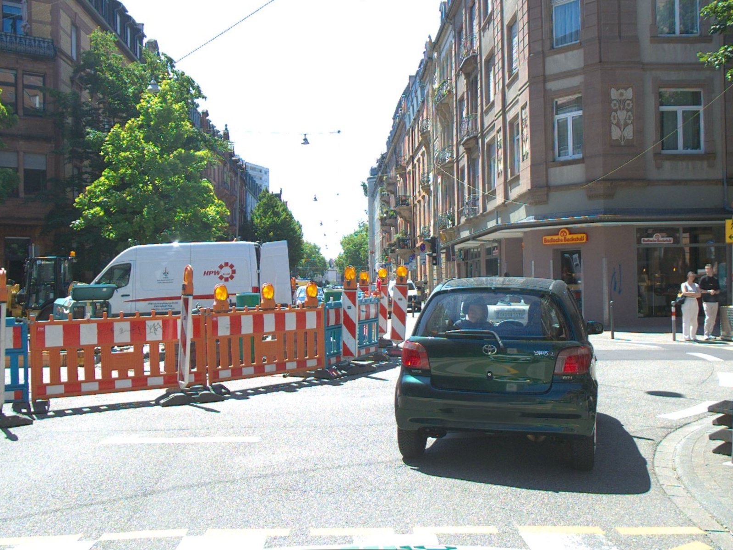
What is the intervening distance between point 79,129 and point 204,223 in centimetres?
1007

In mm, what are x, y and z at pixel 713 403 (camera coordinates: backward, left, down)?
(-6660, -3109, 1096)

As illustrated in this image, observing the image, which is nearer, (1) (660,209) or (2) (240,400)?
(2) (240,400)

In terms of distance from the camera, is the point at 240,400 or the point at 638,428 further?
the point at 240,400

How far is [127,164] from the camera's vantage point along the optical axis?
3038cm

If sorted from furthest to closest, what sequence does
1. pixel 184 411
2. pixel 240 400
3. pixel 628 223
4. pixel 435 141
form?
pixel 435 141 → pixel 628 223 → pixel 240 400 → pixel 184 411

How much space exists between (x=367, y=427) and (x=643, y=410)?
10.9ft

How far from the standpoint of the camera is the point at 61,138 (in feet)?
118

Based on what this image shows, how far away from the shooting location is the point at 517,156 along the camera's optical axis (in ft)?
93.0

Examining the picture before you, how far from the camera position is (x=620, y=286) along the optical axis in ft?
75.5

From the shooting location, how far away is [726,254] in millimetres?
23272

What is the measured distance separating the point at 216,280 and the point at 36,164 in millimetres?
18624

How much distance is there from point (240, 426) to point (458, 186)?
110ft

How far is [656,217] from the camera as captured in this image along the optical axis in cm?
2212

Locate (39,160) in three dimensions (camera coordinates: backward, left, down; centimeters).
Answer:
(-3451, 1533, -511)

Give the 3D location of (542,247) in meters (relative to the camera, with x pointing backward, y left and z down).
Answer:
(-24.61, -5.82, -0.87)

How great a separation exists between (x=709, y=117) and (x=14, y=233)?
97.6 feet

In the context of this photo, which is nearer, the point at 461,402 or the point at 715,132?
the point at 461,402

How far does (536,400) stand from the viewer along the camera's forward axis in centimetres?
548

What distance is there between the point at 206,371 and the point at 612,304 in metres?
16.4

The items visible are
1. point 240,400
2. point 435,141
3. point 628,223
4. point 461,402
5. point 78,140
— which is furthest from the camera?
point 435,141

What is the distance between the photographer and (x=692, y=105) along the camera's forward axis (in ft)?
77.6

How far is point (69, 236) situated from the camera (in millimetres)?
32090
